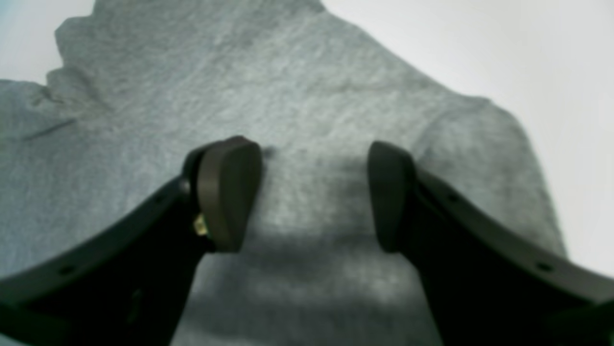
How much distance separates the camera from pixel (x=258, y=240)?

About 4.1 inches.

Any idea how far pixel (x=521, y=160) is from pixel (x=583, y=239)?

About 1.2 inches.

Report the depth value at pixel (x=583, y=239).

About 3.3 inches.

What's nearer the camera in this picture, pixel (x=509, y=15) or pixel (x=75, y=93)?

Pixel (x=509, y=15).

